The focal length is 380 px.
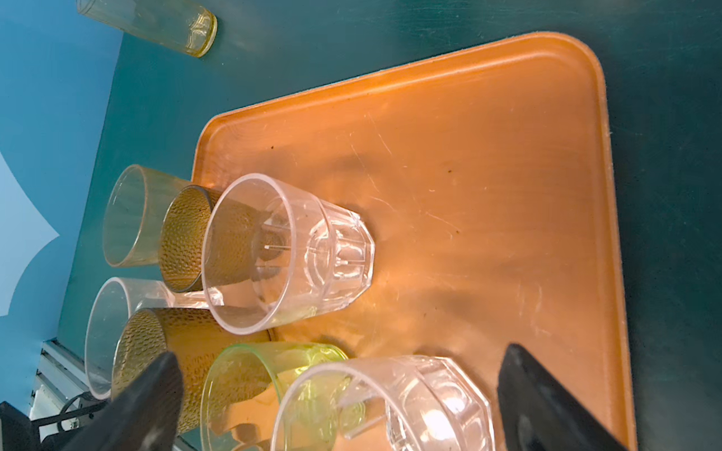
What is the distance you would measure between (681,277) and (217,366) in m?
0.243

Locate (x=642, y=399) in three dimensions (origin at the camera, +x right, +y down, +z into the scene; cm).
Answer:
(12.3, 6.9, 19.4)

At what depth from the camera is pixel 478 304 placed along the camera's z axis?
0.766 ft

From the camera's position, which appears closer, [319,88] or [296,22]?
[319,88]

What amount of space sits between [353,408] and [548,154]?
0.179m

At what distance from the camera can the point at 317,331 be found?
299 millimetres

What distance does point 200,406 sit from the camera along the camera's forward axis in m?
0.254

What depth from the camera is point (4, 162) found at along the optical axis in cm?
55.9

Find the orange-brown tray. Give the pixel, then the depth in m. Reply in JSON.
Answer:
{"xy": [487, 194], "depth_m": 0.234}

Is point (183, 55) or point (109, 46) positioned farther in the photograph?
point (109, 46)

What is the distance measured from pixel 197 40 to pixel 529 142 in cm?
41.2

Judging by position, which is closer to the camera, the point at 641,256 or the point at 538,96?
the point at 641,256

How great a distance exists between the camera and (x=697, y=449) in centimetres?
18.4

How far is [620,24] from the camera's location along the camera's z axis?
203 mm

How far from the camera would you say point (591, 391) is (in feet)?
0.665

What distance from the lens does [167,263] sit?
28.9cm

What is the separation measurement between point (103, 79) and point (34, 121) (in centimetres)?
13.1

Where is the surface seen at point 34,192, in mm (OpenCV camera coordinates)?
(-549, -52, 592)

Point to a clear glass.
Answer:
(418, 426)
